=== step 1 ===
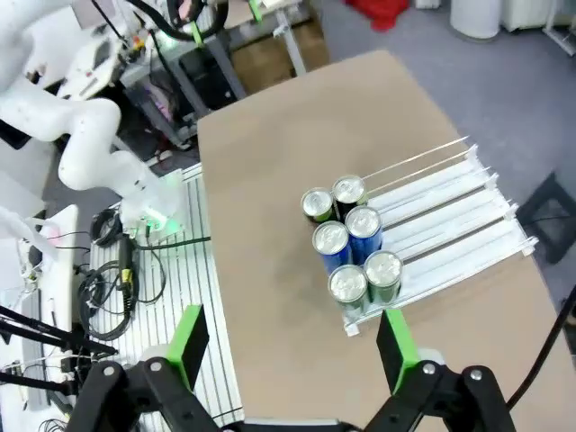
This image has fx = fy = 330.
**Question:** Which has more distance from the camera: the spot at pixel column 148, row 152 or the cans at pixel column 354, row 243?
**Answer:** the spot at pixel column 148, row 152

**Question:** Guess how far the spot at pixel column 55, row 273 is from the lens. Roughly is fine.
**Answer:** 945 mm

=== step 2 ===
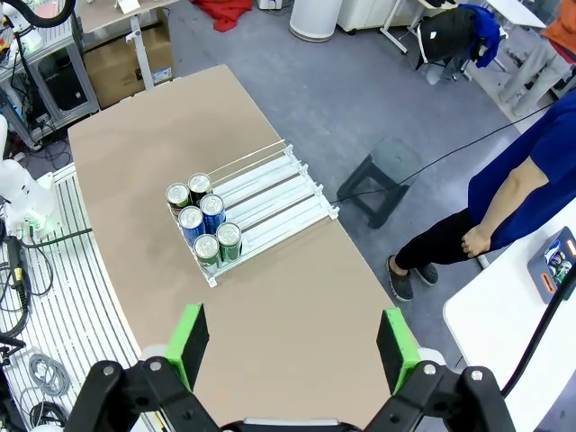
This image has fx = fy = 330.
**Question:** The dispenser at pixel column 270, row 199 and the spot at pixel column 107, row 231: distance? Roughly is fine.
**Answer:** 445 mm

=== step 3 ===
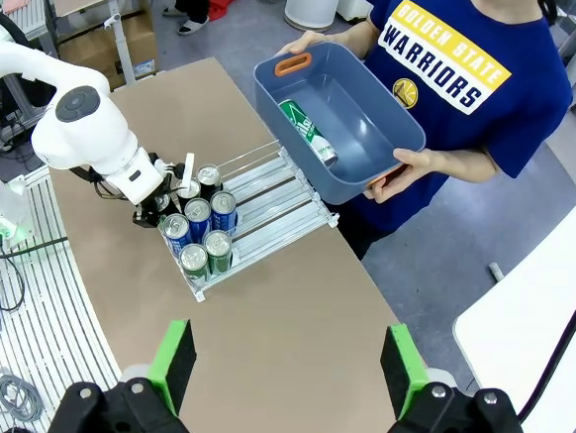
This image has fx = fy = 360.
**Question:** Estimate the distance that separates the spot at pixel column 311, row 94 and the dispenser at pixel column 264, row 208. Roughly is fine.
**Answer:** 291 mm

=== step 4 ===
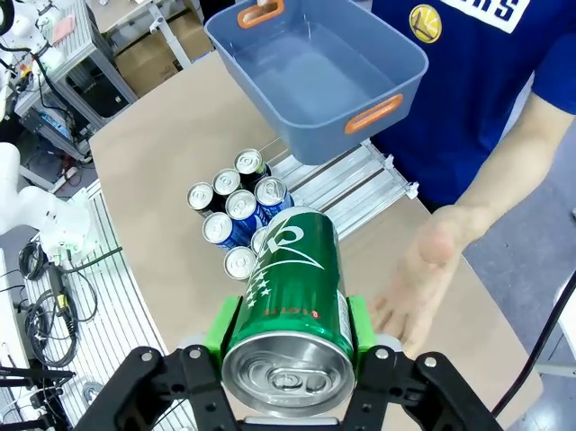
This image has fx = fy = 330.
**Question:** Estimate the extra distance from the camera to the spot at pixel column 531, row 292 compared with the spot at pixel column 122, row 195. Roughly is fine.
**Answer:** 529 mm

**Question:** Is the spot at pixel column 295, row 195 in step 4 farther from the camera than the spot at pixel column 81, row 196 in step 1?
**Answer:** no

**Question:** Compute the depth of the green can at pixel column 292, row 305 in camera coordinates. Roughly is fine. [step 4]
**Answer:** 110 mm

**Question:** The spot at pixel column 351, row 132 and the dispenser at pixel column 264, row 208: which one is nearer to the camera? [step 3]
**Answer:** the spot at pixel column 351, row 132

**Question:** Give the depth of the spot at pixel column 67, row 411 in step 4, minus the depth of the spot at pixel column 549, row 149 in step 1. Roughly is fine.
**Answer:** -695 mm

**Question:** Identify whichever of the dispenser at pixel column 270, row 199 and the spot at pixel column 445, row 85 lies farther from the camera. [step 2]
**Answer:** the spot at pixel column 445, row 85

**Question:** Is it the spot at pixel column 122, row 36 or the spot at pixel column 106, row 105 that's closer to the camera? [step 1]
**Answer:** the spot at pixel column 106, row 105

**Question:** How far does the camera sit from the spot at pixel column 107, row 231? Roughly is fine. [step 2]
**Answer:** 763 mm

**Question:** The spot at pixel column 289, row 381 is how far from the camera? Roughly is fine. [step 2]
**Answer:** 682 mm

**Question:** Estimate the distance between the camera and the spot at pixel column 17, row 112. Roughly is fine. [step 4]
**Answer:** 1251 mm

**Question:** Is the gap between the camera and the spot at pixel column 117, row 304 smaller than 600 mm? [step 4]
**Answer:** no

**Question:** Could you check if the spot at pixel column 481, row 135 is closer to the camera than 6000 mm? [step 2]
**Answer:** yes

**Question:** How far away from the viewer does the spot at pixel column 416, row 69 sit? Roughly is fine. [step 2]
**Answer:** 2545 mm

